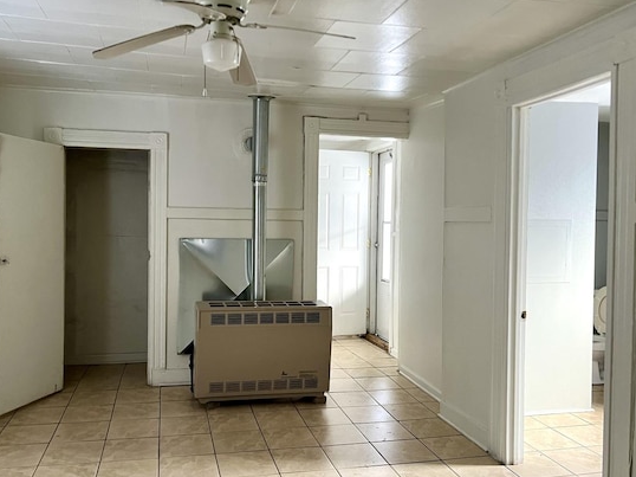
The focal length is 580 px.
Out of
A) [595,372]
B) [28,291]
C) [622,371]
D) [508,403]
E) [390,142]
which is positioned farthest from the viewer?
[390,142]

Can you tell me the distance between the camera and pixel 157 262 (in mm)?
4344

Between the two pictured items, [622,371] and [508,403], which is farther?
[508,403]

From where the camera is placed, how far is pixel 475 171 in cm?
347

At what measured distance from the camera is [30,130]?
4119 mm

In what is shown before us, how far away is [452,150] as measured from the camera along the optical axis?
3.75 metres

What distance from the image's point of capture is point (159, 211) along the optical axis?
14.2ft

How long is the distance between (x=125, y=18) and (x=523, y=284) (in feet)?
7.78

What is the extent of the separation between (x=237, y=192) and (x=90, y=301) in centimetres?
170

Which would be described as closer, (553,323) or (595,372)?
(553,323)

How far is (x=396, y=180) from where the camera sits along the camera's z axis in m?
5.11

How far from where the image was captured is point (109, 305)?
5.02m

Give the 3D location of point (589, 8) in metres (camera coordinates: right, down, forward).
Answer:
(1.09, -0.92, 2.40)

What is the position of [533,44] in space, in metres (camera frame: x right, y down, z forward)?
(1.05, -0.94, 2.89)

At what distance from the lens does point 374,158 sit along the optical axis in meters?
6.25

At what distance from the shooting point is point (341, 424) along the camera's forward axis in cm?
369

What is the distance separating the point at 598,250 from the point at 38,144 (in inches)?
180

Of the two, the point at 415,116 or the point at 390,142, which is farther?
the point at 390,142

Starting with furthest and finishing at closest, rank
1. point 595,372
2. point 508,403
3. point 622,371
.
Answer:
point 595,372 → point 508,403 → point 622,371

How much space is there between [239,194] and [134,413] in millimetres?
1770

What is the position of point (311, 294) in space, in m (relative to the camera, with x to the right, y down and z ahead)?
(-0.05, 0.45, 4.67)

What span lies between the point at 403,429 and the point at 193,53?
8.39 feet

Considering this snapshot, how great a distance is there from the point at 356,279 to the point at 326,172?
3.93 ft
